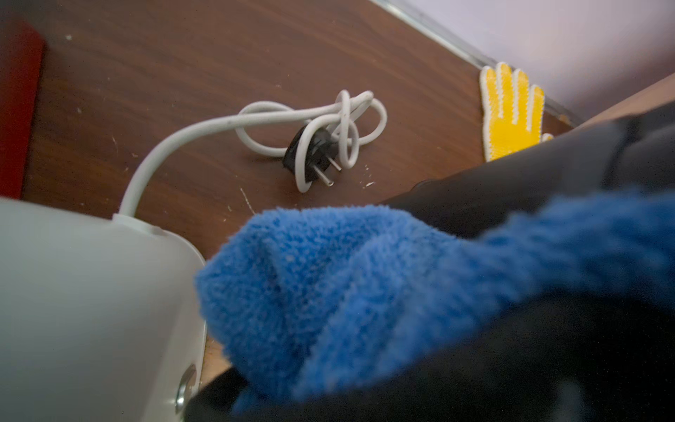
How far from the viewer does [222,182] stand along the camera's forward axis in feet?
0.666

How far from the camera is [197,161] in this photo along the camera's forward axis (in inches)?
7.78

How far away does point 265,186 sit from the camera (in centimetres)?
21.5

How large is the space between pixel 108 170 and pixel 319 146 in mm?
159

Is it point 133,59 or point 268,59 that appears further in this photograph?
point 268,59

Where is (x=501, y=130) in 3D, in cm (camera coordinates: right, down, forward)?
(22.0, -11.7, 31.7)

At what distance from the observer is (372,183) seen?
0.256 meters

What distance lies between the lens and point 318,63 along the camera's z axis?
9.79 inches

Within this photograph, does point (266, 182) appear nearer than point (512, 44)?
Yes

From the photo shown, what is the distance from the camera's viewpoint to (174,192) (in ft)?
0.623

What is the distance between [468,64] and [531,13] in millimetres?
72

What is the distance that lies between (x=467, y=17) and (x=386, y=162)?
207mm

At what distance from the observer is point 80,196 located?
170 millimetres

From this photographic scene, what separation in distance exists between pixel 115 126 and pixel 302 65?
6.64 inches

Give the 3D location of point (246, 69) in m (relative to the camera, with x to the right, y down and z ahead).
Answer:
(-0.085, -0.135, 0.221)

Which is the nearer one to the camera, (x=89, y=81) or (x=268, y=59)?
(x=89, y=81)

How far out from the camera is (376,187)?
25.7 centimetres
